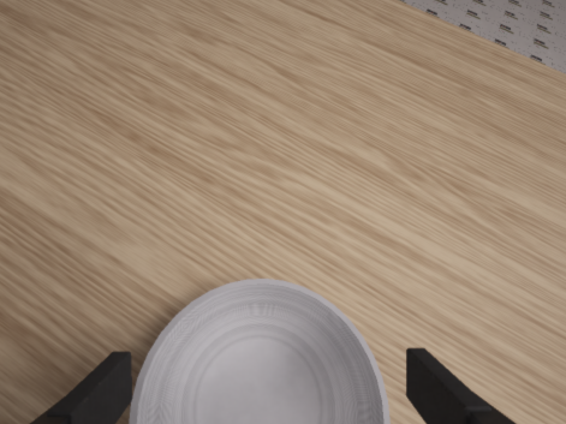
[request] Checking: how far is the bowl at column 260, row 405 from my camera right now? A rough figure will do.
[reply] The bowl at column 260, row 405 is at a depth of 162 mm.
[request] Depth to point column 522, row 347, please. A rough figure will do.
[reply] In camera coordinates, point column 522, row 347 has a depth of 211 mm.
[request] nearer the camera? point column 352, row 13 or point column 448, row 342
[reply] In the depth comparison of point column 352, row 13 and point column 448, row 342, the closer one is point column 448, row 342.
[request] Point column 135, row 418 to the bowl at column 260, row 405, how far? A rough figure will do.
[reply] Measured in 3D, the distance from point column 135, row 418 to the bowl at column 260, row 405 is 61 mm.
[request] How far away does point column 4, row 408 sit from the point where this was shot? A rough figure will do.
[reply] The estimated depth of point column 4, row 408 from the camera is 144 mm.
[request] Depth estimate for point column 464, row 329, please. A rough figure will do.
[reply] The distance from the camera to point column 464, row 329 comes out to 209 mm.
